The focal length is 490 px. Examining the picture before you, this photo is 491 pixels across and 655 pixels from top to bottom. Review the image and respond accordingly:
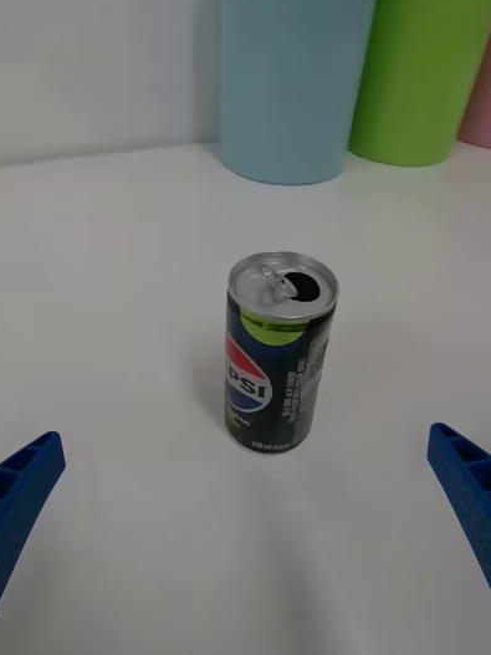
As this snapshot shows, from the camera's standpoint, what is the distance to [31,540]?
23.6 cm

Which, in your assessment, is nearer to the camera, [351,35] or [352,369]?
[352,369]

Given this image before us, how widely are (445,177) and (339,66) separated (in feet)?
0.636

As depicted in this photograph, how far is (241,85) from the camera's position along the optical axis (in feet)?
1.589

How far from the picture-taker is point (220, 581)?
0.738 feet

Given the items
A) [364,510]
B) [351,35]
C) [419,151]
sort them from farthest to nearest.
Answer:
[419,151] → [351,35] → [364,510]

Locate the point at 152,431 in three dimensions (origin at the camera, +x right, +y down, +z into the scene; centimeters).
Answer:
(-5.3, 5.9, 28.2)

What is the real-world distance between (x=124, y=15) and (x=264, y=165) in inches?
8.54

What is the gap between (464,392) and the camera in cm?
30.6

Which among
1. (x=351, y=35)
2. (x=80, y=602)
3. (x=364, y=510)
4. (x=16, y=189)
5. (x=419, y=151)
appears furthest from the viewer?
(x=419, y=151)

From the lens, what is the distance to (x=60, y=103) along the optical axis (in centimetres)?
53.5

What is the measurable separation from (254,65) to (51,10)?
216 millimetres

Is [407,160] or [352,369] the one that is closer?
[352,369]

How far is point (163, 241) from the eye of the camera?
43.7 centimetres

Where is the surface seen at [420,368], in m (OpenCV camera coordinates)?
(0.115, 0.027, 0.320)

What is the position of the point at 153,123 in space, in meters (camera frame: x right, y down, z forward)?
(-0.113, -0.250, 0.587)

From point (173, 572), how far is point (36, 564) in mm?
63

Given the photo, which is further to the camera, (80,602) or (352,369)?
(352,369)

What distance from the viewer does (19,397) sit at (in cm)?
29.7

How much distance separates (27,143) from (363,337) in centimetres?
44.7

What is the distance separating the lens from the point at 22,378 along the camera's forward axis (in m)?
0.308

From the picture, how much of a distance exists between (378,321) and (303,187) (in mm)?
235

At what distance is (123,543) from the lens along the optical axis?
0.774ft
